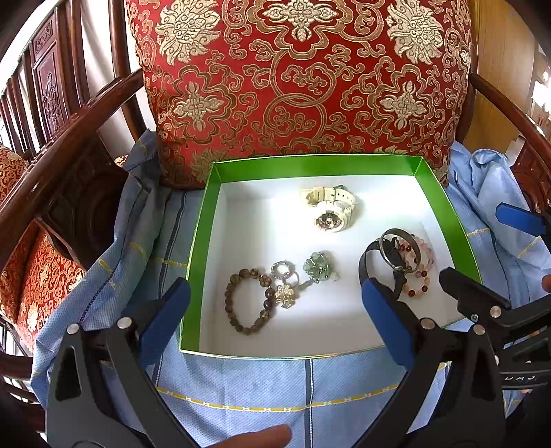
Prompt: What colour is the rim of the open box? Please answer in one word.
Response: Green

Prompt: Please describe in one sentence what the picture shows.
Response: An open green-rimmed box with a white interior, holding watches, beaded bracelets and other small jewellery, rests on a blue cloth in front of a red and gold patterned cushion, with parts of a gripper visible at the edges.

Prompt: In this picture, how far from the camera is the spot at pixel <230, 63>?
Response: about 156 mm

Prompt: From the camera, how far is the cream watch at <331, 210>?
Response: about 224 mm

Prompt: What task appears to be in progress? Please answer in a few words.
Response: Handling jewellery and watches in a box

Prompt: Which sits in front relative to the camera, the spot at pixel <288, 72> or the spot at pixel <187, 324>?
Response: the spot at pixel <187, 324>

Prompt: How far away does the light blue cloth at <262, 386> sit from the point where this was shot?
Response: about 158 mm

